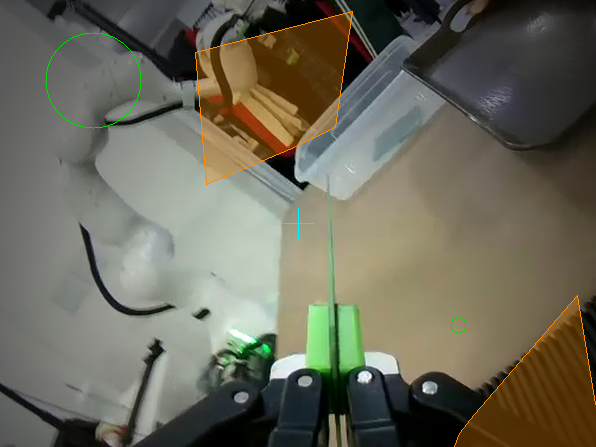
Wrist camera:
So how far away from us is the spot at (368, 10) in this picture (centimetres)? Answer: about 159 centimetres
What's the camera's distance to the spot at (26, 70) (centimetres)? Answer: about 168 centimetres
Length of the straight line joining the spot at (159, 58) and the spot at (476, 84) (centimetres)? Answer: about 192 centimetres
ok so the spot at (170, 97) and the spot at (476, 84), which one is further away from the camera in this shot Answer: the spot at (170, 97)
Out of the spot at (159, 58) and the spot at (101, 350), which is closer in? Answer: the spot at (159, 58)
